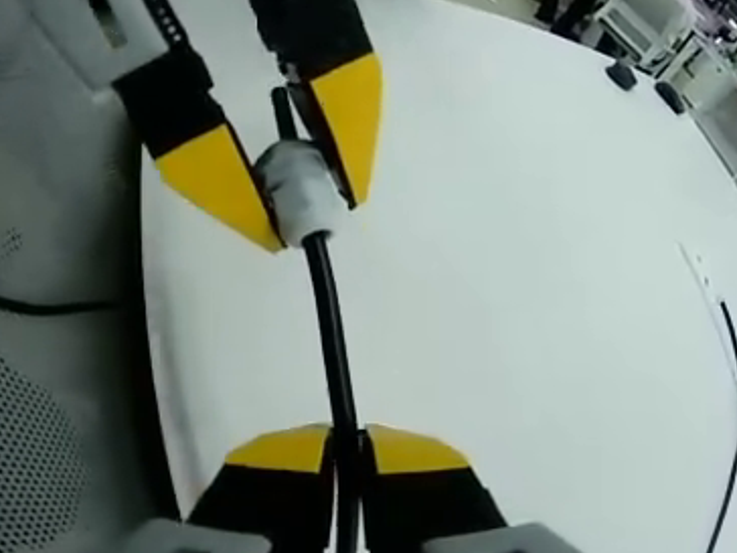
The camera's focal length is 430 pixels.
### What's the z-distance of point [454, 45] from the camera?
about 46.1cm

### What's the range from the camera to point [640, 21]?
about 197.4cm

### Which object has the greater depth, point [90, 345] or point [531, 483]?
point [531, 483]

### Which of point [120, 19] or point [248, 288] is the shorter distance from the camera?
point [120, 19]

### What depth does the camera see point [371, 75] at?
about 10.5cm

### How far off is point [640, 21] from point [531, 483]?
about 297.3cm

